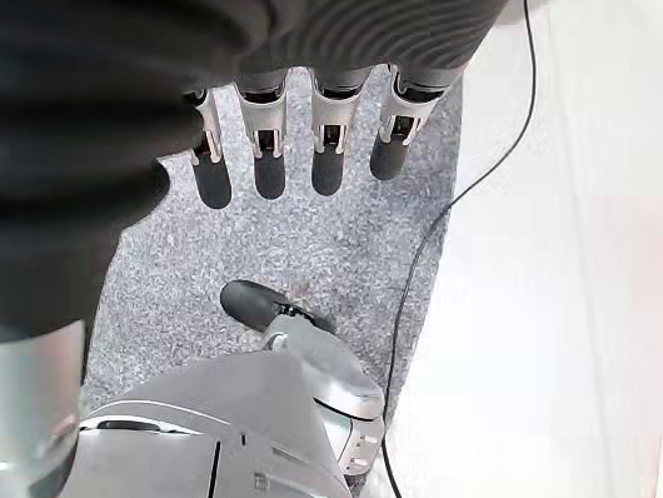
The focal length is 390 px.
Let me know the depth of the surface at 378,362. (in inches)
It's roughly 25.7 in from the lens.
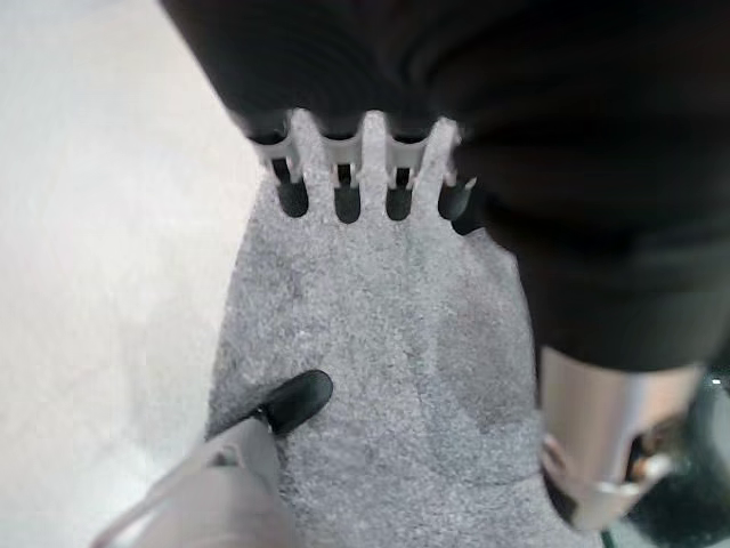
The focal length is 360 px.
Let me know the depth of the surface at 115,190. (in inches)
It's roughly 25.9 in from the lens.
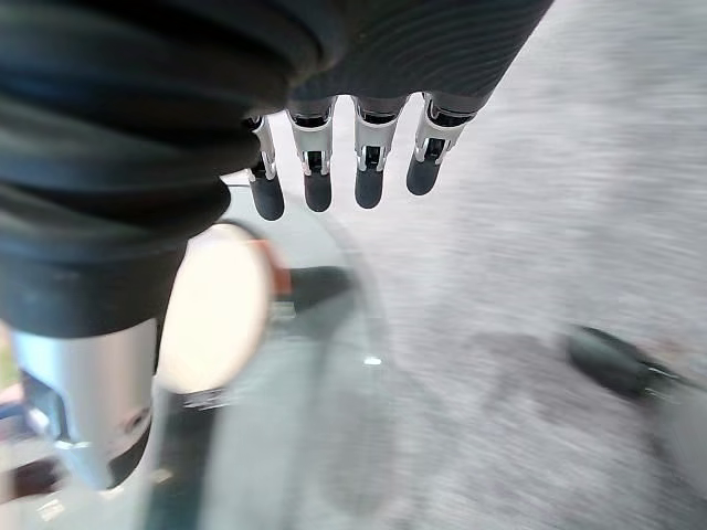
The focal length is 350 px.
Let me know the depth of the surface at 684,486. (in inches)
It's roughly 19.0 in from the lens.
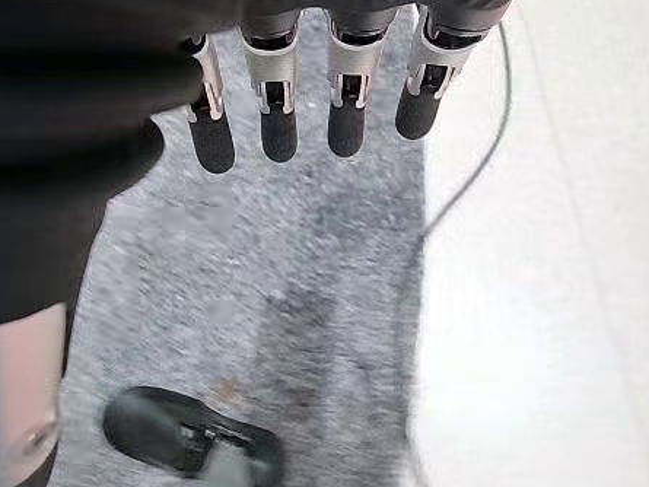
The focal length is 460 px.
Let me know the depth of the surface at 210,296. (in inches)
It's roughly 21.0 in from the lens.
